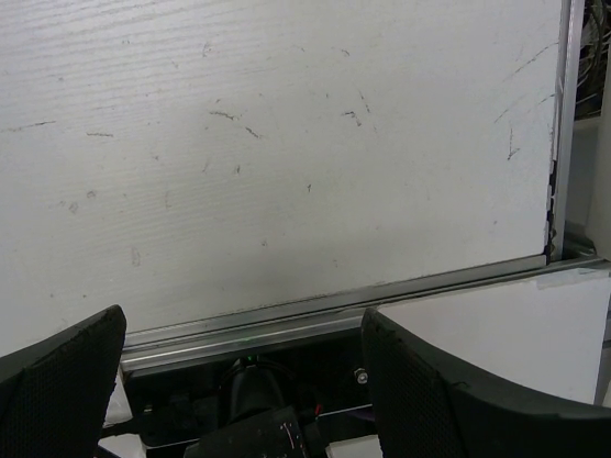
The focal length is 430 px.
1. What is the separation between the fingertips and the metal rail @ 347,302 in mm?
~201 mm.
